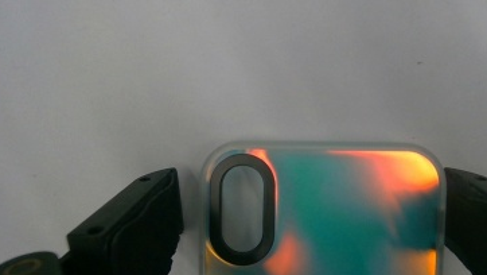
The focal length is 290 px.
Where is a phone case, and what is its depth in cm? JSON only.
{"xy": [341, 264], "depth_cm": 8.6}
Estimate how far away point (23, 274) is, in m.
0.05
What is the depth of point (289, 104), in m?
0.10
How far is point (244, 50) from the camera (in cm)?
9.7
